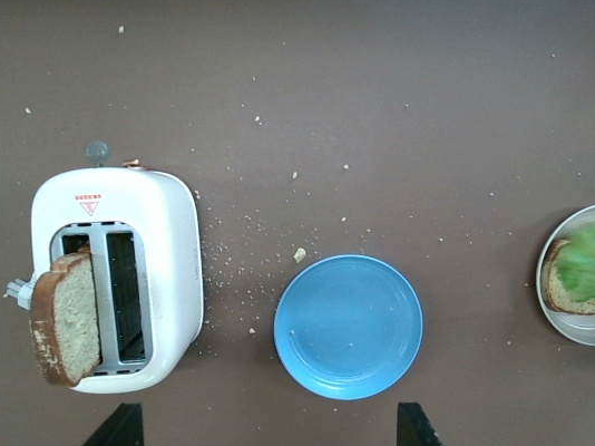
I'd like to know the width of the blue plate at pixel (349, 326). (Unit: cm) A rough figure will do.
Answer: 20cm or so.
closest to cam between the blue plate at pixel (349, 326) and the white toaster at pixel (166, 234)?
Answer: Going with the white toaster.
